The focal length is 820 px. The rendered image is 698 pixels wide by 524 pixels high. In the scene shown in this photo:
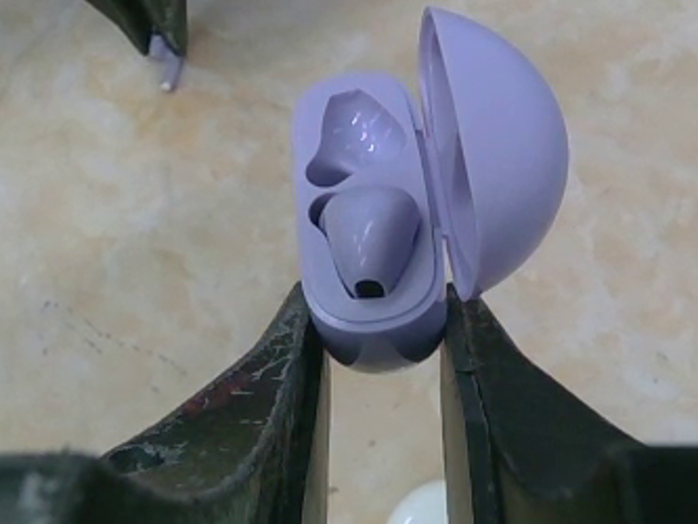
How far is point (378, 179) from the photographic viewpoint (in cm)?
12.2

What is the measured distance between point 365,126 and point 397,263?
0.091 feet

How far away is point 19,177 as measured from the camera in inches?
15.09

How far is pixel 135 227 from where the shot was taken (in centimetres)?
37.0

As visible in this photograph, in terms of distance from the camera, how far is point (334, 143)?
0.128 meters

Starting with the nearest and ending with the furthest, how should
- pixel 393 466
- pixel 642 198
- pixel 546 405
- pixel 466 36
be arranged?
pixel 546 405, pixel 466 36, pixel 393 466, pixel 642 198

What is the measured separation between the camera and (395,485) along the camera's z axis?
316 mm

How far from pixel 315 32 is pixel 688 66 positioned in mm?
196

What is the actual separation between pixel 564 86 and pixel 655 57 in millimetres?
55

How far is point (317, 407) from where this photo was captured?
0.369 feet

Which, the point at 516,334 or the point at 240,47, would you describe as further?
the point at 240,47

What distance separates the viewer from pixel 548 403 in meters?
0.091

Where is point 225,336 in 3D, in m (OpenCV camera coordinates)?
(-0.050, 0.030, 0.345)

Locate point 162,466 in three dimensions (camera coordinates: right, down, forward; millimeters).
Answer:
(-16, 18, 75)

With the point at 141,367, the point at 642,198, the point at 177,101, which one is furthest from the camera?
the point at 177,101

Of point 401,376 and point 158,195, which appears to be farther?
point 158,195

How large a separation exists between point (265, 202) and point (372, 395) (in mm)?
102

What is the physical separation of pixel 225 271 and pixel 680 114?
0.234 metres

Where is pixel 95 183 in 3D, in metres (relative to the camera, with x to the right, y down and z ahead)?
(-0.114, -0.036, 0.381)

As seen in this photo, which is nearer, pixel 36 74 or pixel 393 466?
pixel 393 466

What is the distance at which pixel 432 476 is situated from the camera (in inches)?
12.47

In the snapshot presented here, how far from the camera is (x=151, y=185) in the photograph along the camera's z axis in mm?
380

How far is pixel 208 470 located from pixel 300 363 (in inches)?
1.40
